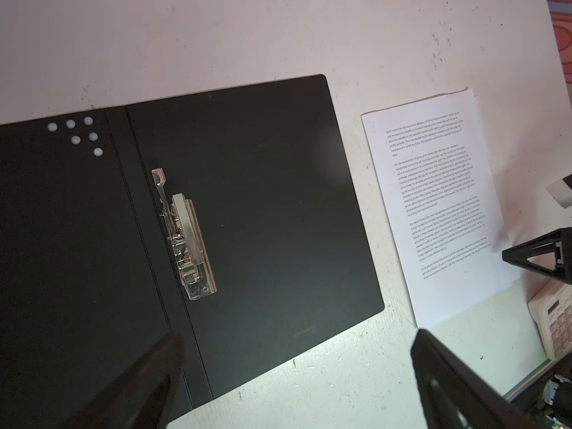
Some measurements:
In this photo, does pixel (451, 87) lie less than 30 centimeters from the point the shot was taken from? No.
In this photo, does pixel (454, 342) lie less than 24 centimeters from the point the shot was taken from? No.
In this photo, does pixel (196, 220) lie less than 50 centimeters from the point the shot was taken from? Yes.
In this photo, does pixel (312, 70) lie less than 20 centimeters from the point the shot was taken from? No.
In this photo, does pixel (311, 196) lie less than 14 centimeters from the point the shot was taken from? No.
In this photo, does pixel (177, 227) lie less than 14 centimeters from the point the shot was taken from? No.
